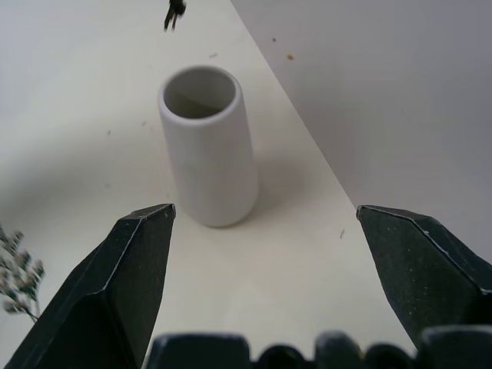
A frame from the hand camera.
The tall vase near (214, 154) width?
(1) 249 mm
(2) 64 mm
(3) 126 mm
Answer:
2
